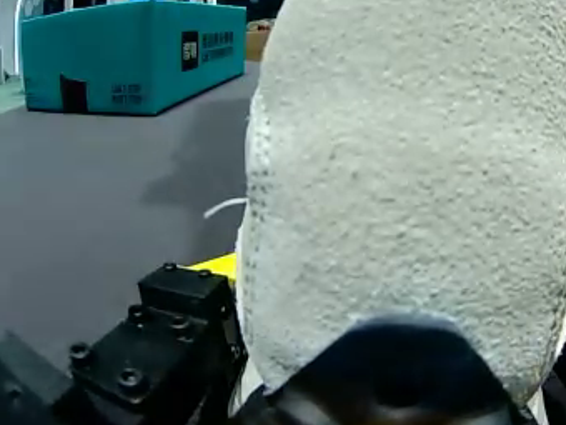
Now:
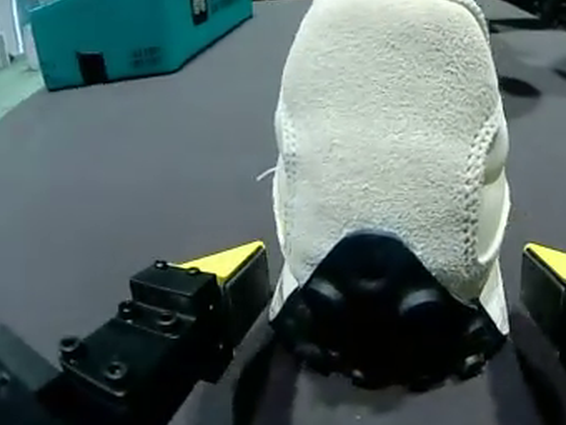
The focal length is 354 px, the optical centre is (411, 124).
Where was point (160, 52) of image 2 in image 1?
[144, 91]
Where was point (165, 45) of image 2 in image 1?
[150, 85]
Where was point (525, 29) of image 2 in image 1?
hidden
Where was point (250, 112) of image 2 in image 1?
[228, 164]
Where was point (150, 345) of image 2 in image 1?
on the gripper
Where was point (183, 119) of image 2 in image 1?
[156, 161]
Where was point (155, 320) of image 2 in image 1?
on the gripper
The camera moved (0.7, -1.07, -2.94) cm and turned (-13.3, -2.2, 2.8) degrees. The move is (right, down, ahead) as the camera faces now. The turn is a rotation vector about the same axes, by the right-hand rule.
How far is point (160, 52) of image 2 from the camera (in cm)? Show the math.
In image 1: (144, 91)
Lens distortion: too large to triangulate
Estimated depth ≈ 35.9 cm
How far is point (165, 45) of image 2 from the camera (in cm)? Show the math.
In image 1: (150, 85)
Lens distortion: too large to triangulate
Estimated depth ≈ 35.8 cm
